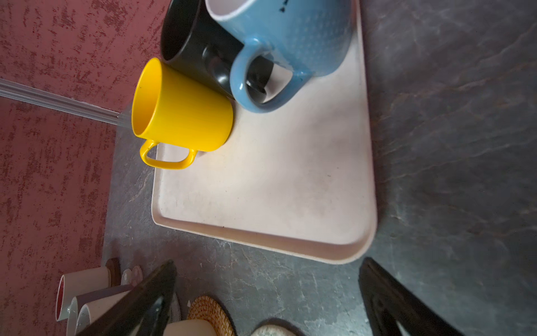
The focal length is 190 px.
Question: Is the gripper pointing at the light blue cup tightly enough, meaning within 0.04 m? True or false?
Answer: false

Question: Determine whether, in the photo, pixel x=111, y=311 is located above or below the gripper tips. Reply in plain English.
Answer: In the photo, pixel x=111, y=311 is below the gripper tips.

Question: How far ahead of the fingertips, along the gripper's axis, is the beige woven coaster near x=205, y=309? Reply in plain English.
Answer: Moving straight along its axis, the tool tip reaches the level of the beige woven coaster after 0.075 m.

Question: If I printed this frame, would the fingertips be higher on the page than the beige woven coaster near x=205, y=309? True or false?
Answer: True.

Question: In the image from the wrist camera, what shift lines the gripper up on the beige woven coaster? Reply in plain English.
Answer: The end effector points straight at the beige woven coaster after shifting 0.073 m to the left and 0.176 m down.

